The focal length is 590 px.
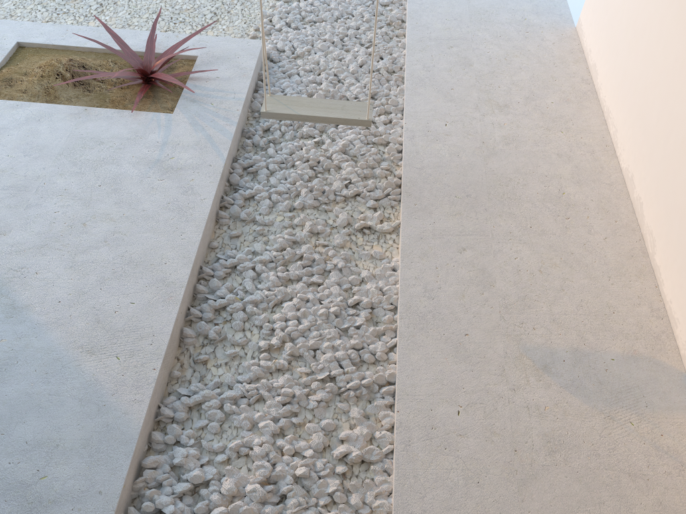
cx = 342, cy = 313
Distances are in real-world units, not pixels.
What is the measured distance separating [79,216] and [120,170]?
32cm

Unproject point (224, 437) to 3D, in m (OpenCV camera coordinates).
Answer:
(-0.41, 0.43, 2.03)

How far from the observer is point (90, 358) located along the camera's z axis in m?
2.07

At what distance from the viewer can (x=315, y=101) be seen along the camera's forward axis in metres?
2.50

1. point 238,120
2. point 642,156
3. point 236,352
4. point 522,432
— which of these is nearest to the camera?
point 522,432

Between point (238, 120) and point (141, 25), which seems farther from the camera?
point (141, 25)

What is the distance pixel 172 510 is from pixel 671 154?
2.36m

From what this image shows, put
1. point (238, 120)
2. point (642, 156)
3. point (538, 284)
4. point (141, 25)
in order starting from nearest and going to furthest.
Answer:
point (538, 284)
point (642, 156)
point (238, 120)
point (141, 25)

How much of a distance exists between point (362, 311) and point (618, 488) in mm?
1090

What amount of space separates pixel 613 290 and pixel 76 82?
282 centimetres

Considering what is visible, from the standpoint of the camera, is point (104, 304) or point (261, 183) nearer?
point (104, 304)

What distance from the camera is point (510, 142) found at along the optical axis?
9.91 ft

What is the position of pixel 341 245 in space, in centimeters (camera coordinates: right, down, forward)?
(-1, -29, 259)

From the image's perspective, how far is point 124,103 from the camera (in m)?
3.03

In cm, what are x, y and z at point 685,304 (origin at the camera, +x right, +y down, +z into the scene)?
(130, -3, 225)

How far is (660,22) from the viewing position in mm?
2644

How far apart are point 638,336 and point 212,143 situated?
6.74ft

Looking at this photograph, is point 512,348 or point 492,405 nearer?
point 492,405

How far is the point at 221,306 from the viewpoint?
2.35m

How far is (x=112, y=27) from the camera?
3658 millimetres

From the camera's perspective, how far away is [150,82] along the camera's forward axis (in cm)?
312

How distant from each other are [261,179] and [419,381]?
1.31 m

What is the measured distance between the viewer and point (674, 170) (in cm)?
241
